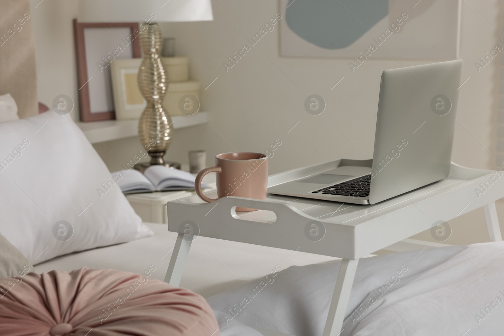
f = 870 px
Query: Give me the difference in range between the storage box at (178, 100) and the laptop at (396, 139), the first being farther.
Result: about 1.61 m
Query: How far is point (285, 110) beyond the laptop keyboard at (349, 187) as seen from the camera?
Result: about 1.35 m
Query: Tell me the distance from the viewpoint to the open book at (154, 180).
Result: about 2.37 m
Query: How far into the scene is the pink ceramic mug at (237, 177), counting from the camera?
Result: about 1.45 m
